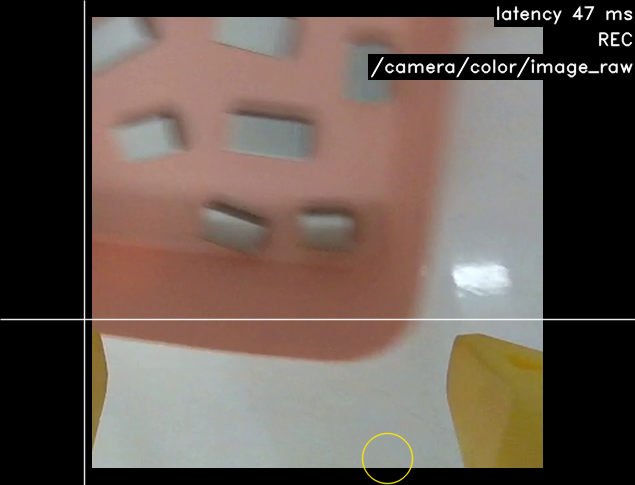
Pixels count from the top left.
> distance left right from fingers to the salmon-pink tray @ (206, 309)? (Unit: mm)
It comes to 23 millimeters to the left.
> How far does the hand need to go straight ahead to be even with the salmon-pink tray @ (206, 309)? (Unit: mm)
Approximately 63 millimeters.
